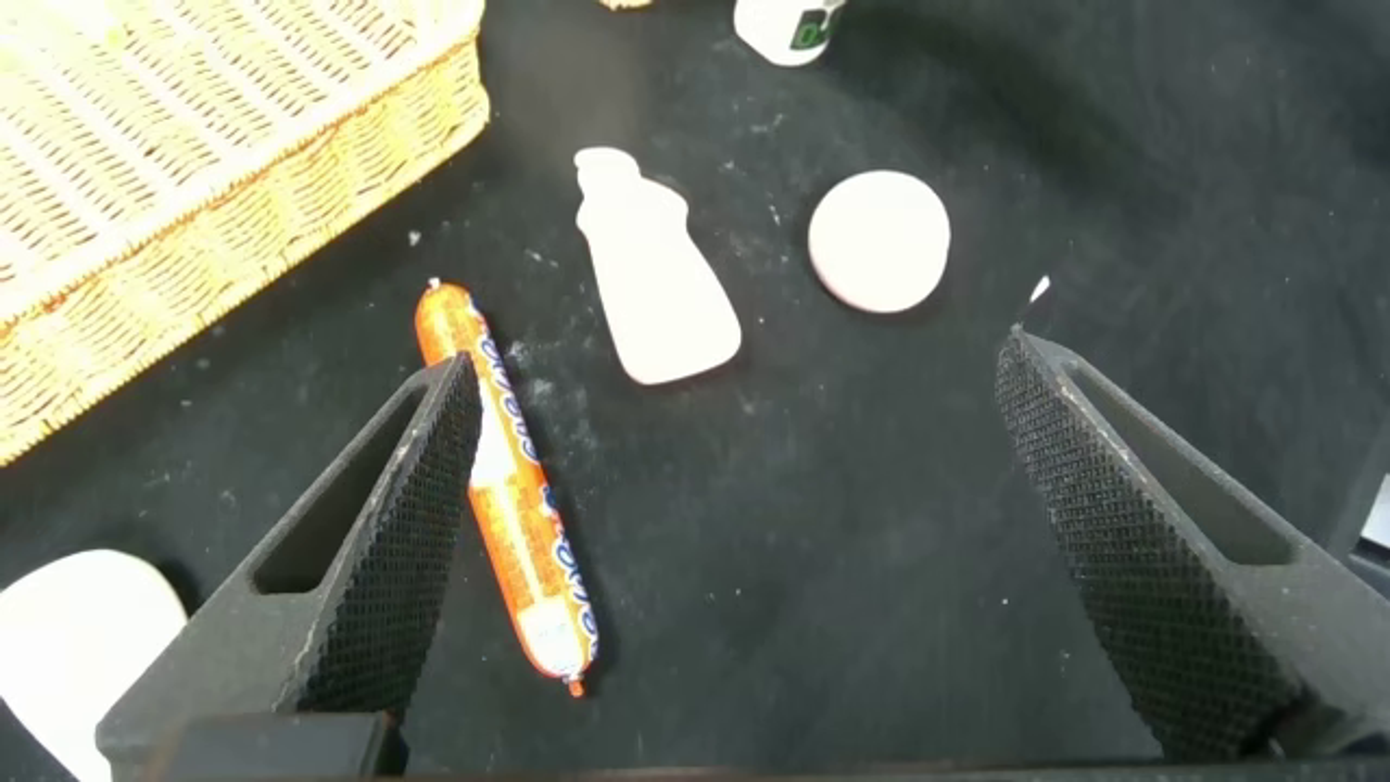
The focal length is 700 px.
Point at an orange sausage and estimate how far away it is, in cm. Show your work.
Pixel: (502, 511)
Endpoints: (435, 280), (579, 694)
Size in the image = √((579 − 435)² + (694 − 280)²) = 438 px
Real size ≈ 17.5 cm
Distance from the camera = focal length × real size / size in the image = 700 × 17.5 / 438 = 28.0 cm
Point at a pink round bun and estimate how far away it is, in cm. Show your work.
Pixel: (880, 240)
Endpoints: (809, 241), (950, 241)
Size in the image = 950 − 809 = 141 px
Real size ≈ 6.6 cm
Distance from the camera = focal length × real size / size in the image = 700 × 6.6 / 141 = 32.8 cm
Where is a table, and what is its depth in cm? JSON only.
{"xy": [737, 435], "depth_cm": 31.4}
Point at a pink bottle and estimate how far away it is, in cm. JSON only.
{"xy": [652, 283], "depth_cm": 30.8}
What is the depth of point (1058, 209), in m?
0.40
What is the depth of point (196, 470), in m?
0.27
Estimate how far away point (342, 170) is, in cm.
29.7
